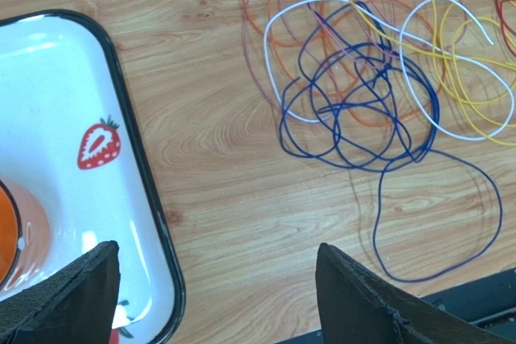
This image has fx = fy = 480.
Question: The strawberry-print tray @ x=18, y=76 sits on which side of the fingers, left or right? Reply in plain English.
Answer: To bring the tool in line with the strawberry-print tray @ x=18, y=76, nudge it left.

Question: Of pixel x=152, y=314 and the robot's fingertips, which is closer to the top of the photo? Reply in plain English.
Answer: The robot's fingertips are closer to the top edge than pixel x=152, y=314.

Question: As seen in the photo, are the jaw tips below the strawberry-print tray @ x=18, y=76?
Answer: Yes.

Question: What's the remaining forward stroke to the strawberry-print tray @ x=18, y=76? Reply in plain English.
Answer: The approach-axis offset between the TCP and the strawberry-print tray @ x=18, y=76 is 21.8 cm.

